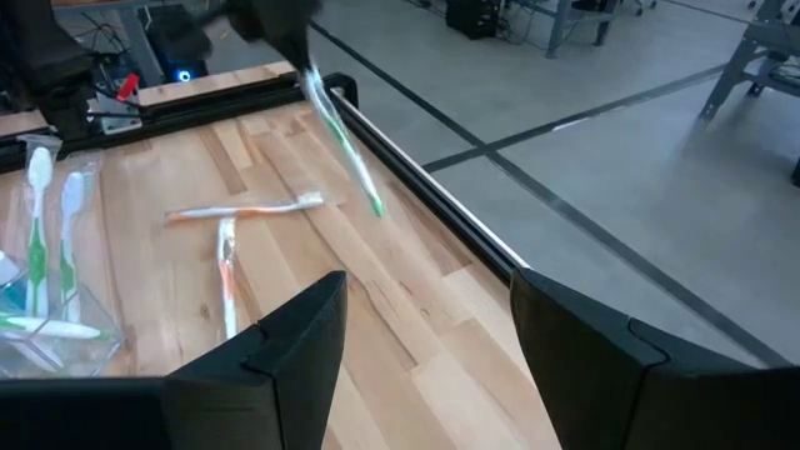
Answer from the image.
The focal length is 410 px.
**Give the depth of the toothbrush near x=40, y=168 relative to the camera.
A. 0.180 meters
B. 0.311 meters
C. 0.538 meters
D. 0.932 meters**
B

**Which way, and how far, should the hand shift sideways to be centered on the toothbrush near x=40, y=168?
A. 0.285 meters right
B. 0.285 meters left**
B

